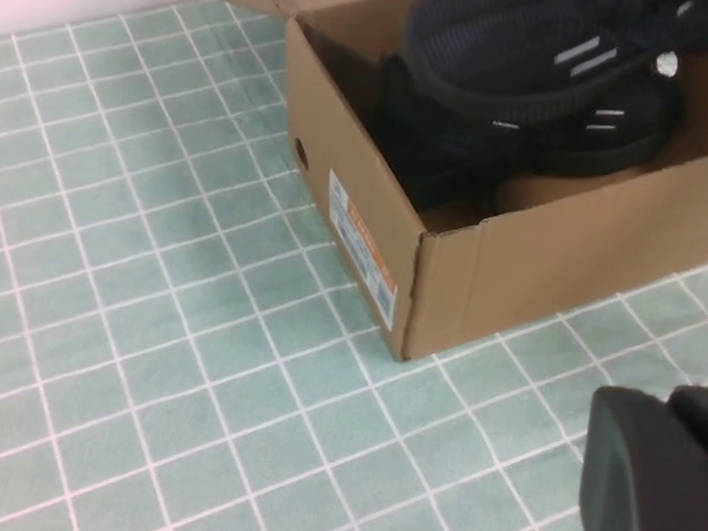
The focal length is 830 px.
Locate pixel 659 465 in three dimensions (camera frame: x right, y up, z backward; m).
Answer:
(0.032, -0.021, -0.087)

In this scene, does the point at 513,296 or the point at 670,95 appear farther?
the point at 670,95

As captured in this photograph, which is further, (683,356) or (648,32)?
(683,356)

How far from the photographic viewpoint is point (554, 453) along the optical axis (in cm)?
49.0

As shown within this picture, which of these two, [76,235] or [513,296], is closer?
[513,296]

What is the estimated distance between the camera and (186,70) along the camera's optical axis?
69.4 cm

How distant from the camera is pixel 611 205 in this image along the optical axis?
473mm

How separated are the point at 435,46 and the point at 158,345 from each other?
250 mm

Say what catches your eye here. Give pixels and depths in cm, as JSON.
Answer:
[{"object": "box", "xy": [565, 263], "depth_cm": 50.5}]

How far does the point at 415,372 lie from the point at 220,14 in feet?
1.304

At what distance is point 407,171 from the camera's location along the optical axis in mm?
583

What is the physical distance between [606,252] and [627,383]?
0.083m

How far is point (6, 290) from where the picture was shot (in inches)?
21.60

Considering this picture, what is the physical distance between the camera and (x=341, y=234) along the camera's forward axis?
56.2cm

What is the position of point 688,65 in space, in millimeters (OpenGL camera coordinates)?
(251, 151, -636)

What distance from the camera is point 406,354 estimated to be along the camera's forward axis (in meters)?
0.517

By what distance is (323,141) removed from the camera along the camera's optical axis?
0.538m

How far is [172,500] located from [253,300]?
0.143m
